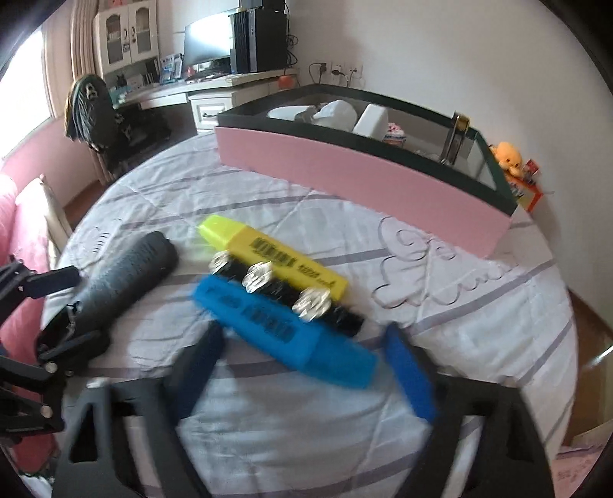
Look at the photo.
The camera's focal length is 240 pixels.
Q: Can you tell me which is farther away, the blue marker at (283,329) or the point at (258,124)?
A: The farther one is the point at (258,124).
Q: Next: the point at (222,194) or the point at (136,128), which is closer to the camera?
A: The point at (222,194) is closest.
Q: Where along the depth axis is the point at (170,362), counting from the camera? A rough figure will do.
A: Close to 4 in.
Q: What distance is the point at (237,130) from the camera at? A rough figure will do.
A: Roughly 8 in from the viewpoint.
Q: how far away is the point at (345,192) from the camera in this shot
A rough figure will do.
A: Roughly 7 in from the viewpoint.
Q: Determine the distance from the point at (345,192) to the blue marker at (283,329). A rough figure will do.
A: Roughly 5 in.
